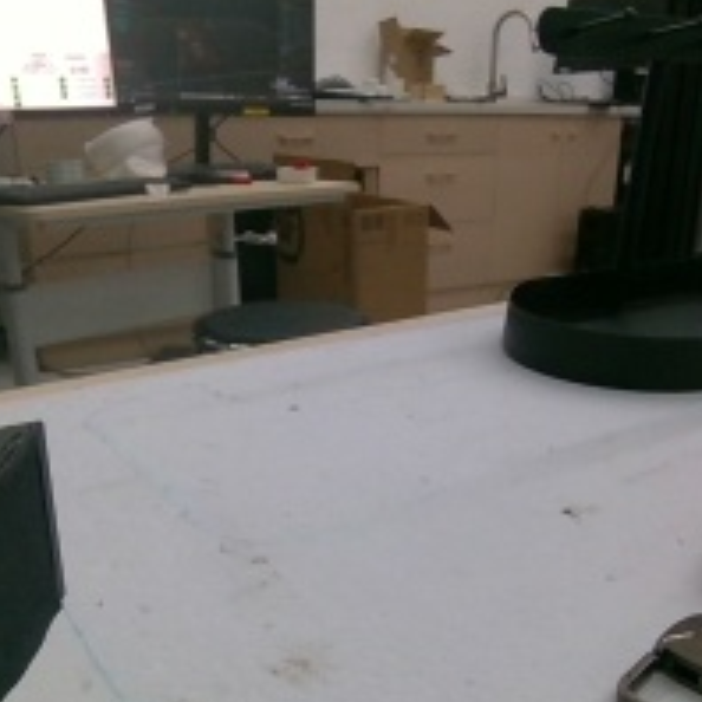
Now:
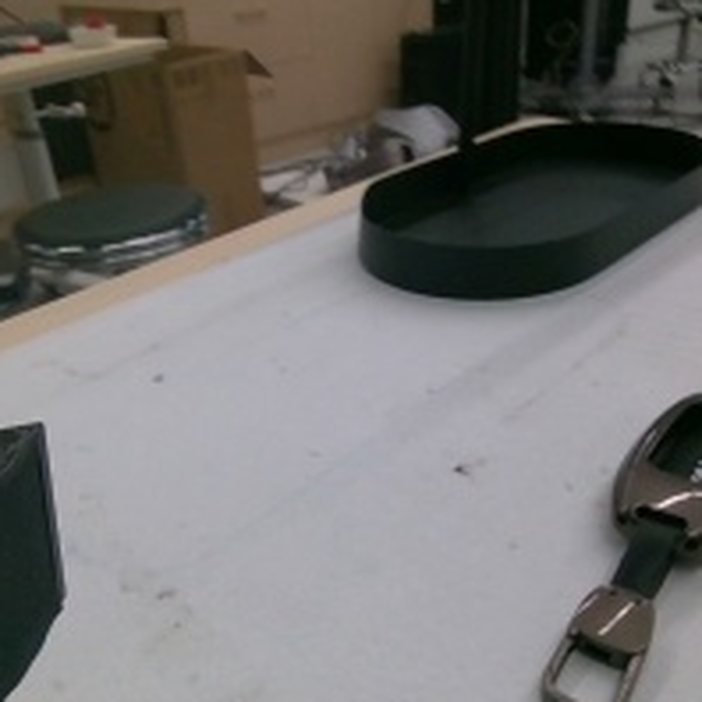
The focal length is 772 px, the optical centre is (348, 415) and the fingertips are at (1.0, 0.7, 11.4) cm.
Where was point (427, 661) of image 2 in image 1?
[500, 652]
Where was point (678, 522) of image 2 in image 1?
out of view
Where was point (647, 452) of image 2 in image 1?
out of view
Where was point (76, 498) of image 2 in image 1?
[196, 480]
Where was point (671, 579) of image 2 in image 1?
out of view
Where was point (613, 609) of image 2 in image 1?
[699, 626]
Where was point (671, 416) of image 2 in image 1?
out of view
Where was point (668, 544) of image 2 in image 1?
out of view
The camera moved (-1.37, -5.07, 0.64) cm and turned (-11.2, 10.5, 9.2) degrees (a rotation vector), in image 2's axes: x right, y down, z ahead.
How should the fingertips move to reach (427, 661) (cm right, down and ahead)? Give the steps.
Same point in image 1: (500, 652)
Lens distortion: small
Corrected for the turn = (500, 652) rotated by (11.2, -10.5, -9.2) degrees = (376, 477)
Disparity in y = 477 - 661 = -184 px
Pixels from centre = 477 - 415 = 62 px
Depth = (focal length · move down - pixels from centre · move ahead) / disparity = (772 · (-5.07) - 62 · 0.64) / (-184) = (-3914.04 - 39.68) / (-184) = -3953.72 / (-184) = 21.5 cm
Right of the camera = (x - centre x) · depth / focal length = (427 - 348) · 21.5 / 772 = 2.2 cm
Down from the camera = (y - centre y) · depth / focal length = (661 - 415) · 21.5 / 772 = 6.9 cm
Offset = (right, down, depth) - fingertips = (2.2, 6.9, 21.5) - (1.0, 0.7, 11.4) = (1.2, 6.2, 10.1) cm
Would closing now pinch that exact spot? no
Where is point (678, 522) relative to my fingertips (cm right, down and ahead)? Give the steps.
Same point in image 1: out of view, so can't triangulate
Depth ≈ 23.6 cm
Right of the camera = (x - centre x) · depth / focal length = (678 - 348) · 23.6 / 772 = 10.1 cm
Down from the camera = (y - centre y) · depth / focal length = (522 - 415) · 23.6 / 772 = 3.3 cm
Offset = (right, down, depth) - fingertips = (10.1, 3.3, 23.6) - (1.0, 0.7, 11.4) = (9.1, 2.6, 12.2) cm
Would closing now pinch that exact spot? no
